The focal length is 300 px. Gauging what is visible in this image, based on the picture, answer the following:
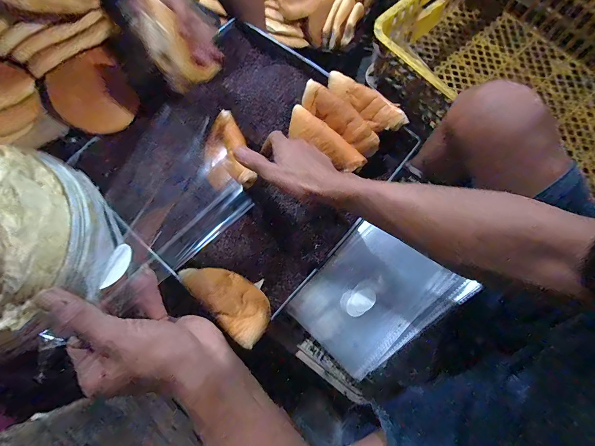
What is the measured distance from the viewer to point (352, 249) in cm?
47.8

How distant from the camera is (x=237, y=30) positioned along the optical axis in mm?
585

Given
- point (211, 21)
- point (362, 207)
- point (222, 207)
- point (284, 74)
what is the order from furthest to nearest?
point (211, 21) → point (284, 74) → point (222, 207) → point (362, 207)

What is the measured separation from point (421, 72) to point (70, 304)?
25.17 inches

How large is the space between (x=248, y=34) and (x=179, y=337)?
1.933 ft

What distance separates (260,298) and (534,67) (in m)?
0.836

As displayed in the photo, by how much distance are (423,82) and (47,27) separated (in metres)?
0.658

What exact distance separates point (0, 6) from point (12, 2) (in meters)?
0.023

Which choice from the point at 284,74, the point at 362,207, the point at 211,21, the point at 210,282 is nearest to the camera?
the point at 362,207

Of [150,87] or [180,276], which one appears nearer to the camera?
[180,276]

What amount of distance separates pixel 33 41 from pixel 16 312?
0.429 metres

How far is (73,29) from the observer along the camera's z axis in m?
0.498

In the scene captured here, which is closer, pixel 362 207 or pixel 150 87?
pixel 362 207

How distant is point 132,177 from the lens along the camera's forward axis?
1.669 feet

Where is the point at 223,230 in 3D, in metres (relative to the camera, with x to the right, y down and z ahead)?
(-0.119, 0.012, 0.487)

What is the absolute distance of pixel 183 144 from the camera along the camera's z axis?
519 mm

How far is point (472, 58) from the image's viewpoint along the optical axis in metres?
0.744

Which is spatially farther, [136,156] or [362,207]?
[136,156]

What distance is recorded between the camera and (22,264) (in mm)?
380

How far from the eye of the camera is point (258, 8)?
0.677m

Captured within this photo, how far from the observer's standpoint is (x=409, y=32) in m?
0.729

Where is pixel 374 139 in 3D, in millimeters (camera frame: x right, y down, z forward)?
(125, -137, 496)

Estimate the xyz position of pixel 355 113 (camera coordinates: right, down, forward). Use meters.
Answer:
(0.094, -0.177, 0.490)
